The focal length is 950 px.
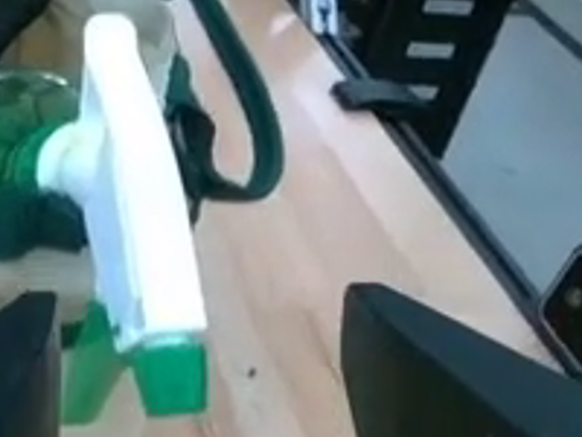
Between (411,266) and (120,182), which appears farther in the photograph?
(411,266)

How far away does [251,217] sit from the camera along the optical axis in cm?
48.5

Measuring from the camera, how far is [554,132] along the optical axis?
2623mm

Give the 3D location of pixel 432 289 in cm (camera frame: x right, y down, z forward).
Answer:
(6.5, 3.4, 47.8)

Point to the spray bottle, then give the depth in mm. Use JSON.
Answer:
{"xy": [114, 205], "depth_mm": 193}

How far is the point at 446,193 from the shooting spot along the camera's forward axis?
54.9cm

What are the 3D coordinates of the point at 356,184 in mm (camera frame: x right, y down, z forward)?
(33, -19, 535)

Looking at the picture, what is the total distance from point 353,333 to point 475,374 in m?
0.02

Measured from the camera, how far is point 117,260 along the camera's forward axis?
187 mm

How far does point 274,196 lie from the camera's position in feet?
1.66

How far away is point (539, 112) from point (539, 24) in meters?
0.61

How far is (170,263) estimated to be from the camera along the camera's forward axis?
0.599 ft

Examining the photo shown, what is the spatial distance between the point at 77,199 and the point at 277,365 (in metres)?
0.21

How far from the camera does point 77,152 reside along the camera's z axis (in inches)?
8.43

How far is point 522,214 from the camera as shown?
227.3 cm

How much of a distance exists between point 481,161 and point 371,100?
186.3 cm

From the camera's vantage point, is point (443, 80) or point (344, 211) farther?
point (443, 80)
